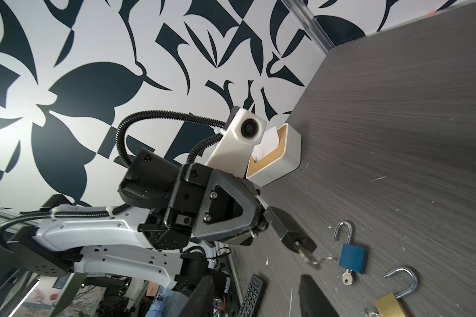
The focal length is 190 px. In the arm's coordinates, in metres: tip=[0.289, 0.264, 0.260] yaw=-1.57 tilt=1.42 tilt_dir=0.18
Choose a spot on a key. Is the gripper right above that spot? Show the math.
Key: at (306, 254)
Going straight down, the gripper lands: below the image
Offset right in the image ≈ 0.011 m
Offset up in the image ≈ 0.021 m
Image right, in the arm's axes = (cos(yaw), sin(yaw)) = (cos(-1.57), sin(-1.57)) = (0.001, -1.000)
Image up, in the arm's axes = (-sin(yaw), cos(yaw)) = (1.000, 0.001)
Move = offset right · image right + offset up · image up = 0.011 · (0.001, -1.000) + 0.021 · (1.000, 0.001) = (0.021, -0.011) m
Target = tip + move = (0.289, 0.264) + (0.021, -0.011) = (0.310, 0.253) m
Length of the move = √(0.021² + (-0.011)²) = 0.024 m
Lined up (within 0.02 m)? 0.024 ≥ 0.02, so no
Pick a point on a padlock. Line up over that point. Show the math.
Padlock: at (287, 228)
Going straight down, the gripper lands: below the image
Offset right in the image ≈ 0.012 m
Offset up in the image ≈ 0.031 m
Image right, in the arm's axes = (cos(yaw), sin(yaw)) = (cos(-1.57), sin(-1.57)) = (0.001, -1.000)
Image up, in the arm's axes = (-sin(yaw), cos(yaw)) = (1.000, 0.001)
Move = offset right · image right + offset up · image up = 0.012 · (0.001, -1.000) + 0.031 · (1.000, 0.001) = (0.031, -0.012) m
Target = tip + move = (0.289, 0.264) + (0.031, -0.012) = (0.320, 0.252) m
Length of the move = √(0.031² + (-0.012)²) = 0.033 m
Lined up to begin with (within 0.02 m)? 0.033 ≥ 0.02, so no
